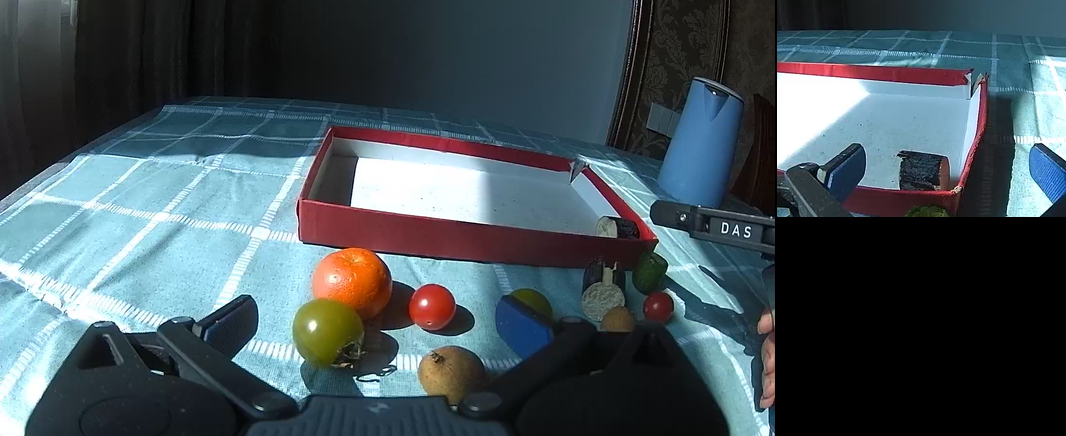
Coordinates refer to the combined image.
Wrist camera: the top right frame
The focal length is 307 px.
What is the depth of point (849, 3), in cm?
135.6
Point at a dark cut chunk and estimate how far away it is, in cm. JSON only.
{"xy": [924, 170], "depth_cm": 20.0}
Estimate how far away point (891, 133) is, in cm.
29.1
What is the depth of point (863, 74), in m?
0.364
